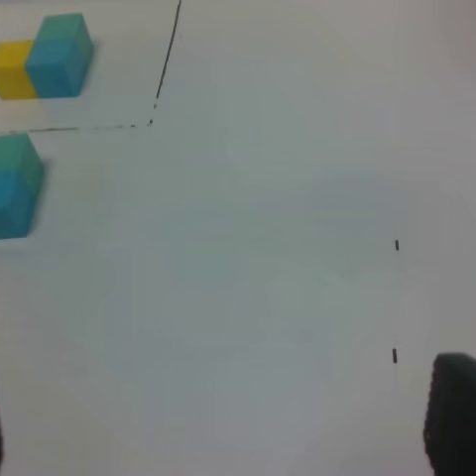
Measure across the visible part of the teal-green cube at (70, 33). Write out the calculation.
Actual span ≈ 5.2 cm
Edges: (41, 22), (91, 41)
Span in pixels = √((91 - 41)² + (41 - 22)²) = 53 px
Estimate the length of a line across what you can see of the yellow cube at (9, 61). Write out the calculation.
Actual span ≈ 5.4 cm
Edges: (8, 41), (13, 98)
Span in pixels = √((13 - 8)² + (98 - 41)²) = 57 px
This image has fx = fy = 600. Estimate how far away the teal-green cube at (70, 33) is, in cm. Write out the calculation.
Depth = focal length × actual span / span in pixels = 600 × 5.2 / 53 = 58.9 cm
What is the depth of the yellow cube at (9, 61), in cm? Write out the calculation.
Depth = focal length × actual span / span in pixels = 600 × 5.4 / 57 = 56.8 cm
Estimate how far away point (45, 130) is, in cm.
57.1
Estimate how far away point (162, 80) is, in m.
0.590
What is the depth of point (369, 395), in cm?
37.2
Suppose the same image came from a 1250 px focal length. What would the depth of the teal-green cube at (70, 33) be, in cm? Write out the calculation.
Depth = focal length × actual span / span in pixels = 1250 × 5.2 / 53 = 122.6 cm
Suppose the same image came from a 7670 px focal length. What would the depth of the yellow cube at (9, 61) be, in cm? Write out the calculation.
Depth = focal length × actual span / span in pixels = 7670 × 5.4 / 57 = 726.6 cm
